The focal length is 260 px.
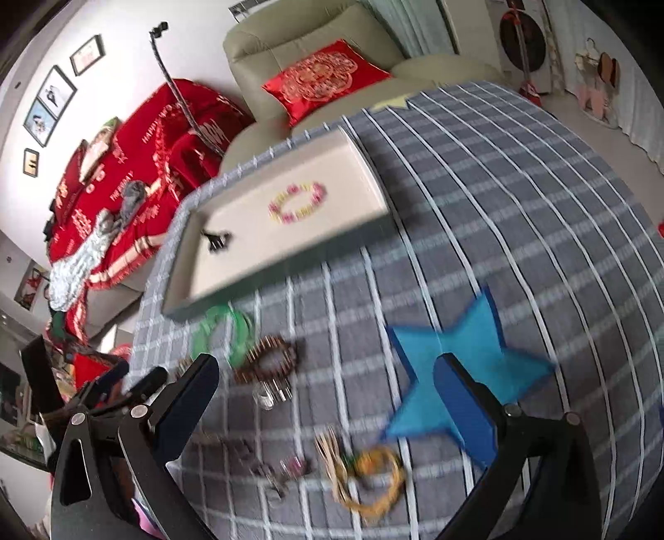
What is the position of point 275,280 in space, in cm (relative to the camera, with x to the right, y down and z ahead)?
(-4.8, -0.3, 24.2)

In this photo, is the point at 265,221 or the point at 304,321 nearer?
the point at 304,321

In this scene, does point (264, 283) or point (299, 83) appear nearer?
point (264, 283)

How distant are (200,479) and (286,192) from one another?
35.3cm

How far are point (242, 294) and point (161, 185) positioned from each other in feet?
3.643

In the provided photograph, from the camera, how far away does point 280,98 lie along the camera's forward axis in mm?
812

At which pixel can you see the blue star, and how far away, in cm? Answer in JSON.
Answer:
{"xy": [481, 354], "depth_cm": 14.5}

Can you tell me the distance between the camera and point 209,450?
19.0 cm

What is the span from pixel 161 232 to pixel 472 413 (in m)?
1.253

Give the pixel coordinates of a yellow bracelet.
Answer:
[374,478]

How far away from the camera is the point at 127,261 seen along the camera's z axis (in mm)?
1054

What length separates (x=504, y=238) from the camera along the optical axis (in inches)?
6.83

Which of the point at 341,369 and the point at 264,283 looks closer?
the point at 341,369

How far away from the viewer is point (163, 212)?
947 mm

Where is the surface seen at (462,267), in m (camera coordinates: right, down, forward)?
(0.108, -0.013, 0.180)

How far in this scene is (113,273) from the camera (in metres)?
1.097

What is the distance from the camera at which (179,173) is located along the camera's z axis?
0.801 meters

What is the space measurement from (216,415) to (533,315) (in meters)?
0.285

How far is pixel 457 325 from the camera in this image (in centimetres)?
16.2
